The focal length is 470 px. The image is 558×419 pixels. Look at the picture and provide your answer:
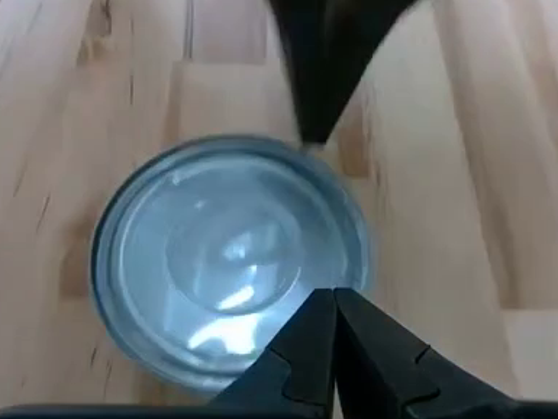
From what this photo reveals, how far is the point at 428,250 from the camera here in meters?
0.183

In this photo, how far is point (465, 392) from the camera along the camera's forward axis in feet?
0.192

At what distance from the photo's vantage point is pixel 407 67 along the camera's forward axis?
0.231 meters

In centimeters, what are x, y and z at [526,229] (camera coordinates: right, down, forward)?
(10.2, 0.8, 18.9)

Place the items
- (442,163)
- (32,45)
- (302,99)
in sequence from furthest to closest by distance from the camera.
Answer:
(32,45) → (442,163) → (302,99)

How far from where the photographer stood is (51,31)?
9.12 inches

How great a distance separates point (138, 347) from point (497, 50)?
222 mm

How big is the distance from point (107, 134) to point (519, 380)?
18.8 centimetres

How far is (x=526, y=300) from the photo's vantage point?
6.86 inches

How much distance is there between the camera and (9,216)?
0.183 metres

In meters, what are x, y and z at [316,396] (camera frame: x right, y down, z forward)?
(0.005, 0.024, 0.059)

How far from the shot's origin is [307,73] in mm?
170

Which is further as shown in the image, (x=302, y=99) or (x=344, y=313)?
(x=302, y=99)

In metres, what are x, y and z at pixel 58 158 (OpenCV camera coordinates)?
(-0.090, -0.021, 0.196)

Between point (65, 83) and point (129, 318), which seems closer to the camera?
point (129, 318)

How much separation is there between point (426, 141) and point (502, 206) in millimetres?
43

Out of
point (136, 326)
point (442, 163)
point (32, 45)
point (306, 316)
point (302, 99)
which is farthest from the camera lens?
point (32, 45)

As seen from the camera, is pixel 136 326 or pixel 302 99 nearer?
pixel 136 326

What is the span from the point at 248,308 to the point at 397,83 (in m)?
0.141

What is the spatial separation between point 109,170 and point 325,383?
157mm

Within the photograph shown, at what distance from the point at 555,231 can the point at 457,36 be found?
0.376 ft

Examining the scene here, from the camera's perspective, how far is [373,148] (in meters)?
0.206

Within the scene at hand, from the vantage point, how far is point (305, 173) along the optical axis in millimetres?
152
